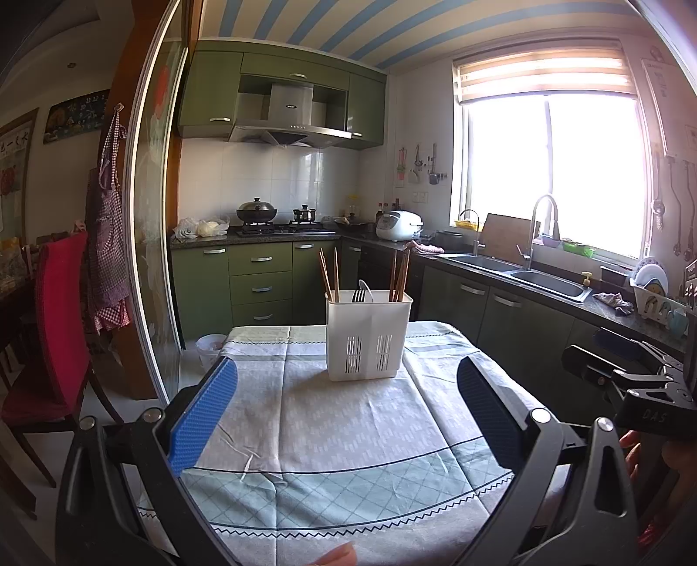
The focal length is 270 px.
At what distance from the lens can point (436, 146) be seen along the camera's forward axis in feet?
5.921

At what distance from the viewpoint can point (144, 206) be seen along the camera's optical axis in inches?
34.75

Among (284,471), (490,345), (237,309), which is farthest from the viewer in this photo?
(237,309)

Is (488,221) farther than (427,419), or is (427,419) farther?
(488,221)

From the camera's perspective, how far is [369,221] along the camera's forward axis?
242.9 centimetres

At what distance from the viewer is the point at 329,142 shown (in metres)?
2.135

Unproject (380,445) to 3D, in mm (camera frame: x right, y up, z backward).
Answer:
(49, -225, -327)

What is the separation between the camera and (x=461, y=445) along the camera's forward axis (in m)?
0.315

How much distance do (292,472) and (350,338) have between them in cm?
23.9

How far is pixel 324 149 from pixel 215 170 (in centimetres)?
105.1

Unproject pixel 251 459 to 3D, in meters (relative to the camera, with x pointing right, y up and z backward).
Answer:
(-0.125, -0.228, -0.282)

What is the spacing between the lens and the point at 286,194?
2306 mm

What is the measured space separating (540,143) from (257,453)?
197.3cm

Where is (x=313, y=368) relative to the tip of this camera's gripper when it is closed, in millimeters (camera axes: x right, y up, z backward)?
(-64, -129, -375)

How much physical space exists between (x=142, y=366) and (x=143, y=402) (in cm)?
24.6

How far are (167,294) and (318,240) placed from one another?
115.6 centimetres

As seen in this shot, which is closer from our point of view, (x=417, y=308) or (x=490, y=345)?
(x=490, y=345)

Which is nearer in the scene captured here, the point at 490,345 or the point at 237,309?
the point at 490,345

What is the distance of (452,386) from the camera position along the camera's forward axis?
18.01 inches

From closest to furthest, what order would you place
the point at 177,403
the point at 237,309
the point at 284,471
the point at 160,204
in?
the point at 177,403 → the point at 284,471 → the point at 160,204 → the point at 237,309

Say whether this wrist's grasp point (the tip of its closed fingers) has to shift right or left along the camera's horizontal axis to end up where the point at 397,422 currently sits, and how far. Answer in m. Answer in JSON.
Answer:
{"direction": "right", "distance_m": 0.080}

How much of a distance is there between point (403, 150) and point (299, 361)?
84.89 inches

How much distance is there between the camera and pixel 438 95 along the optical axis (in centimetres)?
167.3

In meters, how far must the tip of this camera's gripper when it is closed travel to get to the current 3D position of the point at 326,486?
0.244

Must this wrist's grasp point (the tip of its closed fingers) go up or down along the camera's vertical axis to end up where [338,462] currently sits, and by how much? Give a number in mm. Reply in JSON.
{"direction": "down", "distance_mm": 197}

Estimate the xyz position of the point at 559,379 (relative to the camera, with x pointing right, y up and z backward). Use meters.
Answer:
(0.805, -0.357, -0.726)

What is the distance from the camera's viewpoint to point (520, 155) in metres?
1.339
